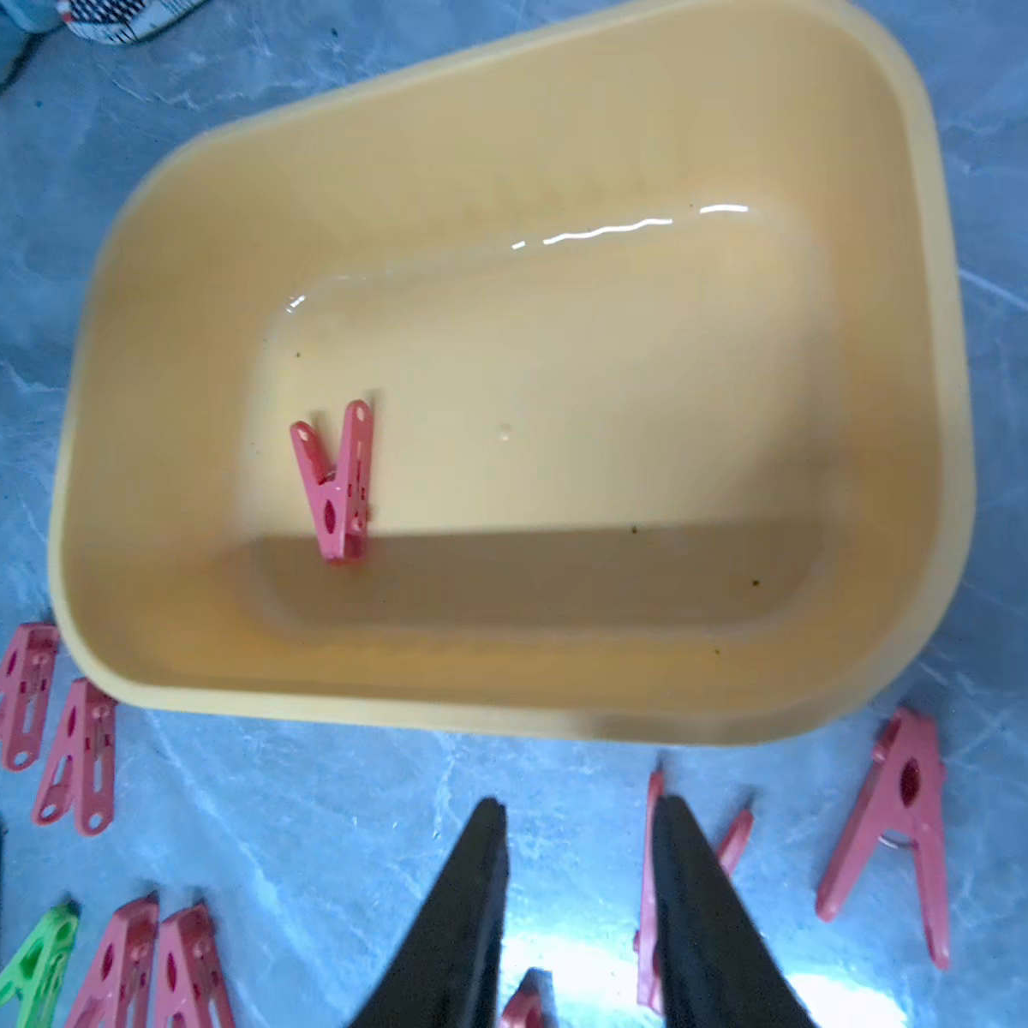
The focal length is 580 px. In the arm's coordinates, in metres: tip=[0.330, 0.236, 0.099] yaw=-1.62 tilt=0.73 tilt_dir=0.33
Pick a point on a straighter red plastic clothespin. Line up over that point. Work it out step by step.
Straighter red plastic clothespin: pixel (334, 487)
Going straight down, the gripper lands at: (561, 830)
Error right in the image ≈ -0.109 m
Error up in the image ≈ 0.077 m
Image right, in the arm's axes = (cos(yaw), sin(yaw)) = (cos(-1.62), sin(-1.62)) = (-0.049, -0.999)
Image up, in the arm's axes = (-sin(yaw), cos(yaw)) = (0.999, -0.049)
Move = error right * image right + error up * image up = -0.109 * (-0.049, -0.999) + 0.077 * (0.999, -0.049) = (0.082, 0.105) m
New position = tip + move = (0.330, 0.236) + (0.082, 0.105) = (0.412, 0.341) m
Distance to move = sqrt(0.082^2 + 0.105^2) = 0.133 m
Lined up before the move (within 0.02 m)? 0.133 >= 0.02, so no
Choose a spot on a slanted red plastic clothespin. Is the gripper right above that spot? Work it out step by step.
Slanted red plastic clothespin: pixel (83, 751)
Going straight down, the gripper lands at: (561, 830)
Error right in the image ≈ -0.222 m
Error up in the image ≈ -0.016 m, ignoring height (the point only appears above the landing spot because of the viewpoint)
Image right, in the arm's axes = (cos(yaw), sin(yaw)) = (cos(-1.62), sin(-1.62)) = (-0.049, -0.999)
Image up, in the arm's axes = (-sin(yaw), cos(yaw)) = (0.999, -0.049)
Move = error right * image right + error up * image up = -0.222 * (-0.049, -0.999) + (-0.016) * (0.999, -0.049) = (-0.005, 0.223) m
New position = tip + move = (0.330, 0.236) + (-0.005, 0.223) = (0.325, 0.459) m
Distance to move = sqrt((-0.005)^2 + 0.223^2) = 0.223 m
Lined up (within 0.02 m)? 0.223 >= 0.02, so no
